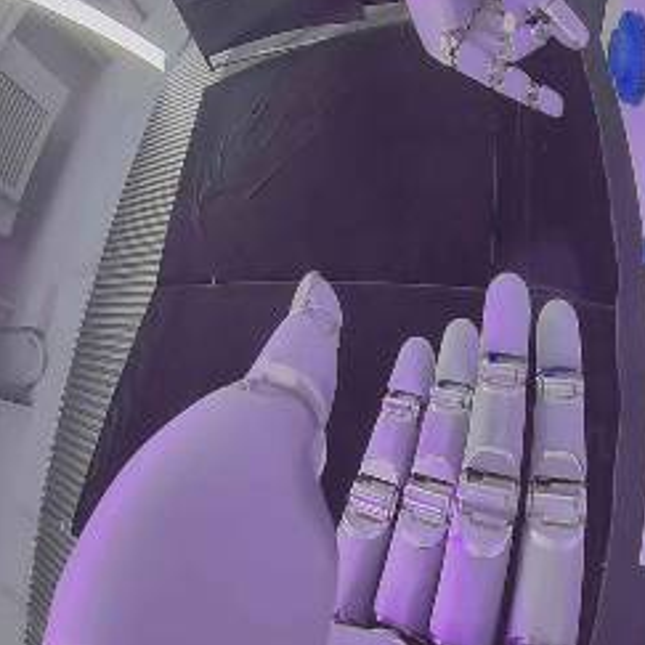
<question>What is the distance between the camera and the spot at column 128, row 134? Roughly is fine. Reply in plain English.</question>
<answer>The spot at column 128, row 134 lies at roughly 167 cm from the camera.</answer>
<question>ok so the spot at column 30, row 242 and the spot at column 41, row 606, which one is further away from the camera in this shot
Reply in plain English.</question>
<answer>Of the spot at column 30, row 242 and the spot at column 41, row 606, the one with the larger depth is the spot at column 30, row 242.</answer>
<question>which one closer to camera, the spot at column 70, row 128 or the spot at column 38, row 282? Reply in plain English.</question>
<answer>The spot at column 70, row 128 and the spot at column 38, row 282 differ in depth, and the closer of them is the spot at column 38, row 282.</answer>
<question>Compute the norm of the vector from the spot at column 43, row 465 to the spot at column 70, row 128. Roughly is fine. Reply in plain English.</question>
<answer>The Euclidean distance from the spot at column 43, row 465 to the spot at column 70, row 128 measures 176 cm.</answer>
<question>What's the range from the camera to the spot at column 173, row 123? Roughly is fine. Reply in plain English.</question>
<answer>From the look of it, the spot at column 173, row 123 is 145 cm from the camera.</answer>
